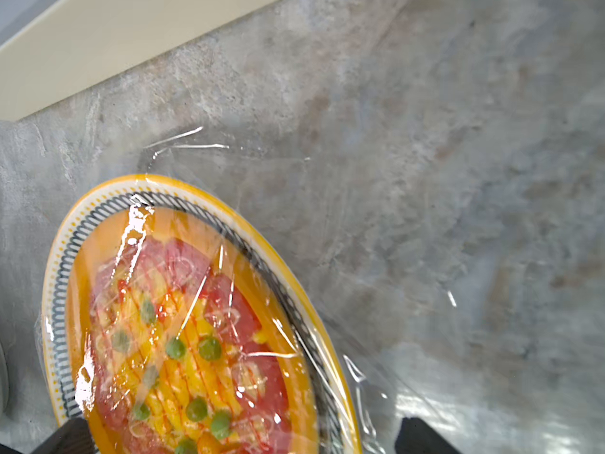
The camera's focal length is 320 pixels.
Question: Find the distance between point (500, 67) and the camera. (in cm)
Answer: Somewhere near 11.8 centimeters.

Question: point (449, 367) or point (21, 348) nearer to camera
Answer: Point (449, 367) is in front.

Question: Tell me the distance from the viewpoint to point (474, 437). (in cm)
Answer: Depth: 12.6 centimeters.

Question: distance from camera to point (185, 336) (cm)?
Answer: Somewhere near 14.4 centimeters.

